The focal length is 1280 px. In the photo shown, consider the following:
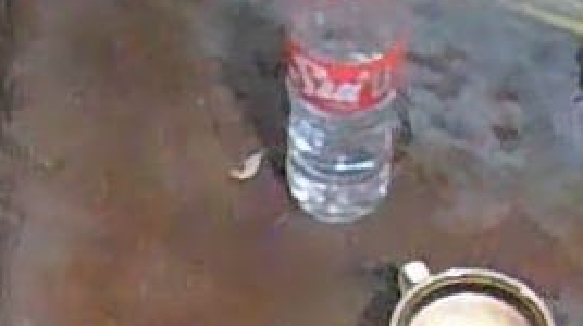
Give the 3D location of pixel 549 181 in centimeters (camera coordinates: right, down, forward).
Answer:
(17.6, 1.3, 87.6)

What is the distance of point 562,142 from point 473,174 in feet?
0.232

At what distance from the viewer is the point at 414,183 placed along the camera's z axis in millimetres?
863

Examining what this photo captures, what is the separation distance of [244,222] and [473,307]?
0.175 metres

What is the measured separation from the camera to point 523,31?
94.4 centimetres

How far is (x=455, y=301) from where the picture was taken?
0.761m

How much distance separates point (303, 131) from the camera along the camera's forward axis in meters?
0.822

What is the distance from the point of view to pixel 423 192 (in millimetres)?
861

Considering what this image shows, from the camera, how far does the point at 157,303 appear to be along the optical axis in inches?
33.12

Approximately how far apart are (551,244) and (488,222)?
4.3 cm

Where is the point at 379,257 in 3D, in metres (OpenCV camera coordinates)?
(0.057, 0.062, 0.832)

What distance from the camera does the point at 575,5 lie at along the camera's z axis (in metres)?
0.948

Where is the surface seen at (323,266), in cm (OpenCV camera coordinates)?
(2.1, 6.8, 83.3)

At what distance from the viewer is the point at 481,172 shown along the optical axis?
877 mm

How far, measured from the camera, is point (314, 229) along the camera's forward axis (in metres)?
0.849

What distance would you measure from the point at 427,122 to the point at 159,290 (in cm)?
22.2

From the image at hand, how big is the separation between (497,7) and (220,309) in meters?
0.316

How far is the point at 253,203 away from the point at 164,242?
6.6 cm
